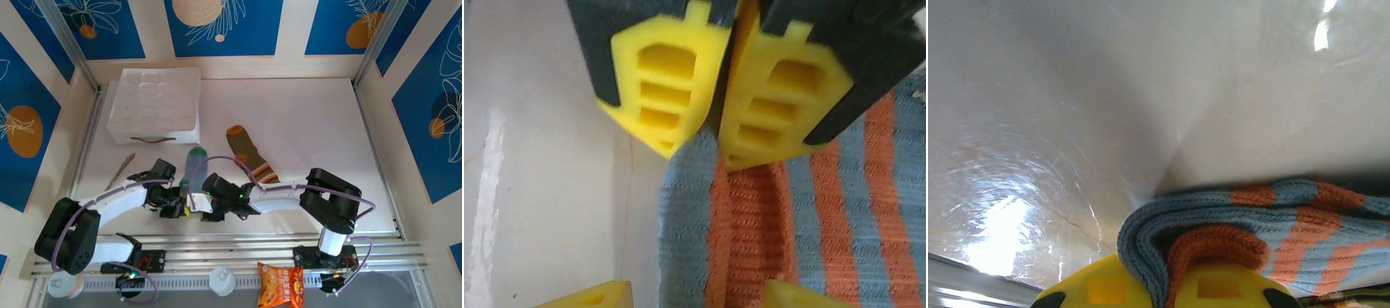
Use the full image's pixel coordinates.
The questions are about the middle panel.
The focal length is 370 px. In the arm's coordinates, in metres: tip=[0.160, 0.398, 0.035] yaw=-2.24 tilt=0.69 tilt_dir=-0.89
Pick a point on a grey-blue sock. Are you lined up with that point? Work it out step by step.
Grey-blue sock: at (922, 225)
Where the gripper would land, going straight down: (698, 299)
Error right in the picture ≈ 0.085 m
Error up in the picture ≈ 0.021 m
Picture right, in the arm's axes = (cos(yaw), sin(yaw)) = (cos(-2.24), sin(-2.24)) = (-0.620, -0.784)
Picture up, in the arm's axes = (-sin(yaw), cos(yaw)) = (0.784, -0.620)
Move = error right · picture right + error up · picture up = 0.085 · (-0.620, -0.784) + 0.021 · (0.784, -0.620) = (-0.036, -0.080) m
Goal = tip + move = (0.160, 0.398) + (-0.036, -0.080) = (0.124, 0.318) m
Length of the move = √((-0.036)² + (-0.080)²) = 0.088 m
Lined up (within 0.02 m)? 0.088 ≥ 0.02, so no
